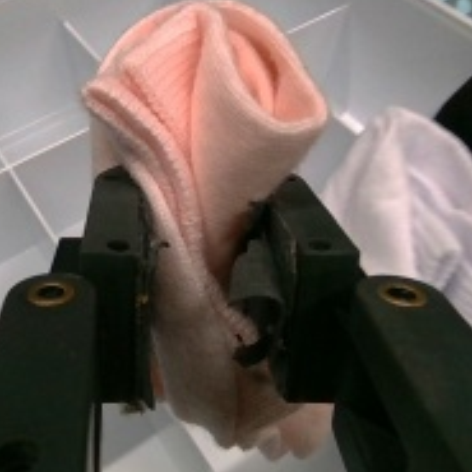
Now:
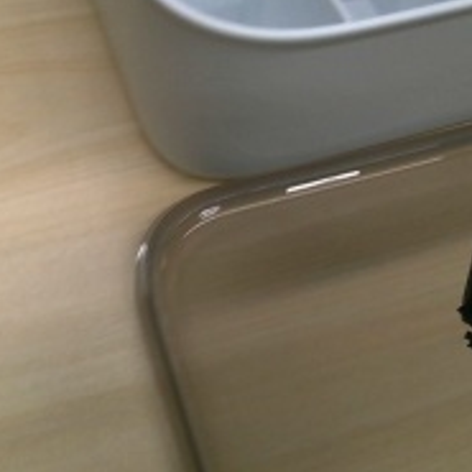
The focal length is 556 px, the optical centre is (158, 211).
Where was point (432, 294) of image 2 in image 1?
out of view
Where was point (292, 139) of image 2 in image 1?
out of view
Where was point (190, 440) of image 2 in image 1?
out of view
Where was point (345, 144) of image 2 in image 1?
out of view
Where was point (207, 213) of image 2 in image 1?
out of view
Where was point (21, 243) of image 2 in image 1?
out of view
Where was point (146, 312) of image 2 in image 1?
out of view
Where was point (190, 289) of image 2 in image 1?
out of view
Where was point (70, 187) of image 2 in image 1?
out of view
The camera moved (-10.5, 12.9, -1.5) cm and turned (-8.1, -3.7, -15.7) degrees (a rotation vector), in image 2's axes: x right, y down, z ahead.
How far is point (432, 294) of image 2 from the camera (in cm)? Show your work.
In image 1: out of view, so can't triangulate
Estimated depth: about 18.3 cm
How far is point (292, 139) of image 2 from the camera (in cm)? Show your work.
In image 1: out of view, so can't triangulate
Estimated depth: about 17.8 cm
